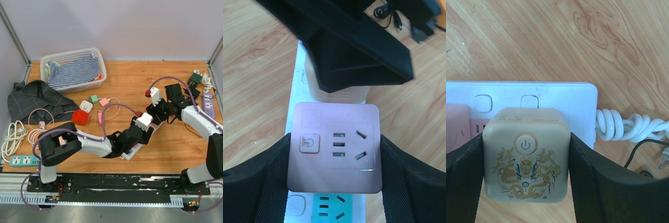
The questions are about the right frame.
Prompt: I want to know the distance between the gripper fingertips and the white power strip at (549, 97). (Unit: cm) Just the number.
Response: 4.4

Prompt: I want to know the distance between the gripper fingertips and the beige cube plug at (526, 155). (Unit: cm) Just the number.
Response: 2.8

